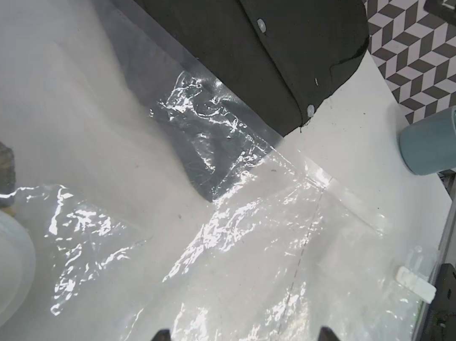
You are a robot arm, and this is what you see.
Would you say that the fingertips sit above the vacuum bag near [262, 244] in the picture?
No.

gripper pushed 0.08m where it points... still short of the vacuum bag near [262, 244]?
yes

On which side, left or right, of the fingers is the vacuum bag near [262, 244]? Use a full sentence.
Aligning the TCP with the vacuum bag near [262, 244] requires a shift to the right.

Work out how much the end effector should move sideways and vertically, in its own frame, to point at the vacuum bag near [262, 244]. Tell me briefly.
Move 0.037m right and 0.079m down.

